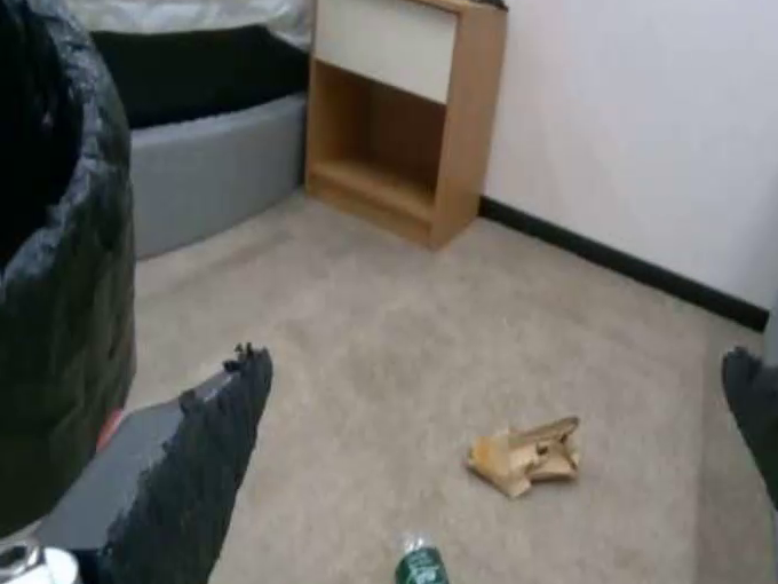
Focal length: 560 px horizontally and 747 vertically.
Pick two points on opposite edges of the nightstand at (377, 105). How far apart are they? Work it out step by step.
Real span ≈ 48.8 cm
Edges: (309, 96), (491, 122)
Span in pixels = √((491 − 309)² + (122 − 96)²) = 184 px
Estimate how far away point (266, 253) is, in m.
1.237
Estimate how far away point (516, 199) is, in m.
1.640
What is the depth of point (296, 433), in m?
0.837
